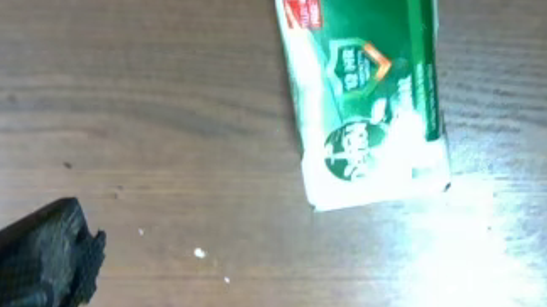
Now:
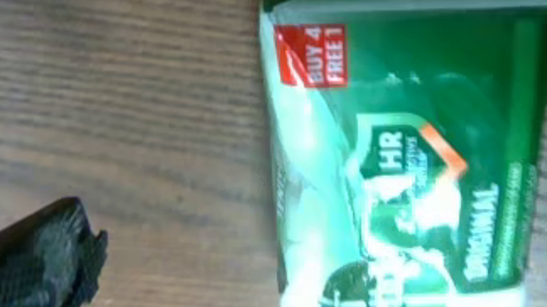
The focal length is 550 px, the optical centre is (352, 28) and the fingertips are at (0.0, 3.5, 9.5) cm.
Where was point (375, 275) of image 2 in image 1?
[350, 136]
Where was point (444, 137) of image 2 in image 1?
[376, 49]
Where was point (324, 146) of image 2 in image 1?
[314, 62]
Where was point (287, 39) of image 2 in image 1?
[290, 4]
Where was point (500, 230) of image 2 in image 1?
[418, 103]
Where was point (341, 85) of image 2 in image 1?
[319, 26]
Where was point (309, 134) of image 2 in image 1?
[305, 56]
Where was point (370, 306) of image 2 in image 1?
[350, 155]
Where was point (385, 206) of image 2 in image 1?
[350, 92]
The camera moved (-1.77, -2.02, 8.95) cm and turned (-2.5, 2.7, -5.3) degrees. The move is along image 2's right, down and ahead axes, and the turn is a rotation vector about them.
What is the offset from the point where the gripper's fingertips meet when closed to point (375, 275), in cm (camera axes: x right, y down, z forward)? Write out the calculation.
In image 1: (350, 136)
Lens distortion: small
Corrected for the turn = (350, 136) rotated by (2.5, -2.7, 5.3) degrees = (315, 110)
Disparity in y = 110 − 275 = -165 px
Pixels from centre = 110 − 28 = 82 px
Depth = (focal length × move down − pixels from centre × move ahead) / disparity = (550 × (-2.02) − 82 × 8.95) / (-165) = (-1111 − 733.9) / (-165) = -1844.9 / (-165) = 11.2 cm
Right of the camera = (x − centre x) × depth / focal length = (375 − 352) × 11.2 / 550 = 0.5 cm
Down from the camera = (y − centre y) × depth / focal length = (275 − 28) × 11.2 / 550 = 5.0 cm
Offset = (right, down, depth) − fingertips = (0.5, 5.0, 11.2) − (0.0, 3.5, 9.5) = (0.5, 1.5, 1.7) cm
If I closed now, would that point be between the fingertips? no
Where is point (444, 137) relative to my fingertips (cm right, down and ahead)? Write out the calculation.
In image 1: (376, 49)
Lens distortion: small
Corrected for the turn = (376, 49) rotated by (2.5, -2.7, 5.3) degrees = (349, 26)
Disparity in y = 26 − 137 = -111 px
Pixels from centre = 26 − 28 = -2 px
Depth = (focal length × move down − pixels from centre × move ahead) / disparity = (550 × (-2.02) − (-2) × 8.95) / (-111) = (-1111 − (-17.9)) / (-111) = -1093.1 / (-111) = 9.8 cm
Right of the camera = (x − centre x) × depth / focal length = (444 − 352) × 9.8 / 550 = 1.6 cm
Down from the camera = (y − centre y) × depth / focal length = (137 − 28) × 9.8 / 550 = 1.9 cm
Offset = (right, down, depth) − fingertips = (1.6, 1.9, 9.8) − (0.0, 3.5, 9.5) = (1.6, -1.6, 0.3) cm
If I closed now, would that point be between the fingertips? maybe
